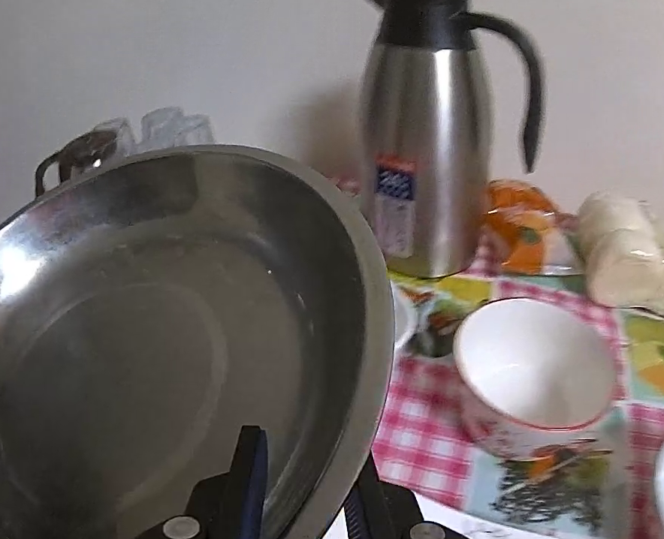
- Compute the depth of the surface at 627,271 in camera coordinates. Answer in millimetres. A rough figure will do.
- About 360 mm
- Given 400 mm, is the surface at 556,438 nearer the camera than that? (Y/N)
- Y
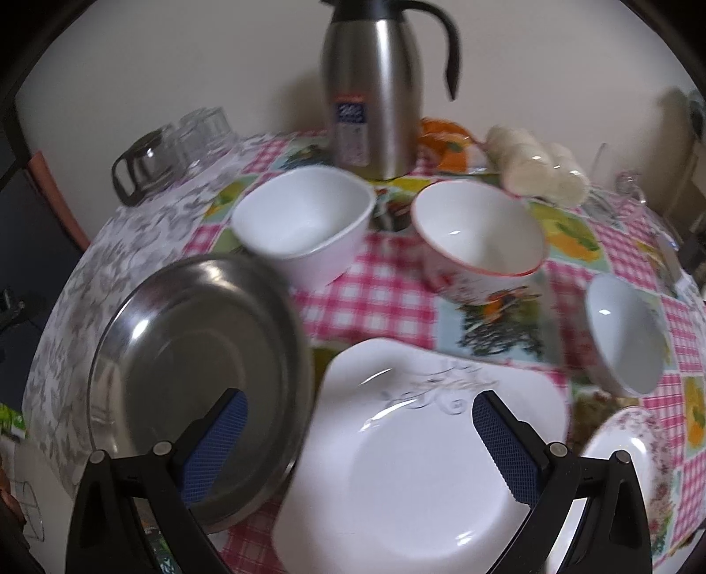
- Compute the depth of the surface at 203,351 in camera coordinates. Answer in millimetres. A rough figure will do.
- About 205 mm
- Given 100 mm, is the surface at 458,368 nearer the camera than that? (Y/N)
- N
